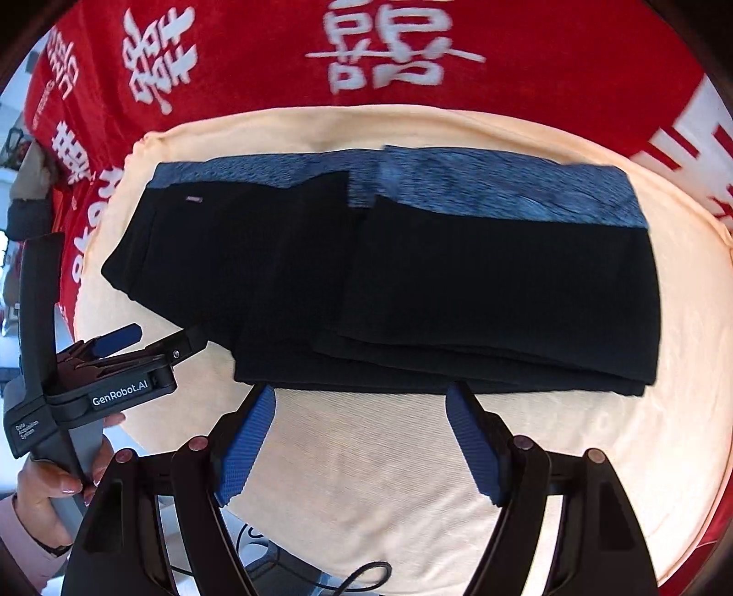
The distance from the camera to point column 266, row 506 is 196 mm.
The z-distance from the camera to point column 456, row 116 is 195 mm.
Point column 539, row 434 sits 151 mm from the camera.
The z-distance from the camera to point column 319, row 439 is 193 mm.
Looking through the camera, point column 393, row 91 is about 195 mm away.
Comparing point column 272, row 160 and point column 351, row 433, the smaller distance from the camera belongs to point column 351, row 433.
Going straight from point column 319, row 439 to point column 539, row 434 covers 159 mm.
